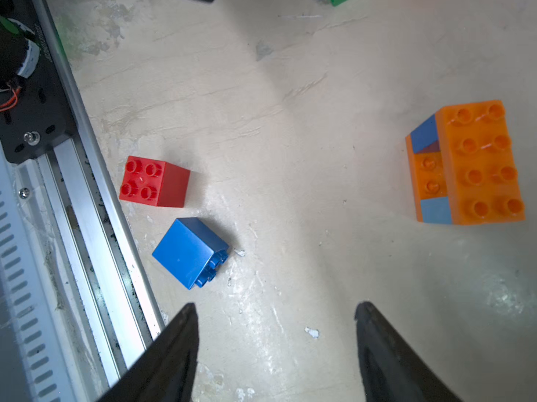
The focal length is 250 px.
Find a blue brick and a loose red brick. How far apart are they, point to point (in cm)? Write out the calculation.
Blue brick: at (190, 251), depth ≈ 18.0 cm
Loose red brick: at (154, 181), depth ≈ 18.5 cm
Gap across the image ≈ 5.6 cm
Depth gap = 18.5 − 18.0 = 0.5 cm
Total distance = √(gap across the image² + depth gap²) = √(5.6² + 0.5²) = 5.6 cm
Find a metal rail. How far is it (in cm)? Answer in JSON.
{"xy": [81, 190], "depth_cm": 23.3}
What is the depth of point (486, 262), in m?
0.182
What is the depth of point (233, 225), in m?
0.209
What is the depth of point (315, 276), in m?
0.196
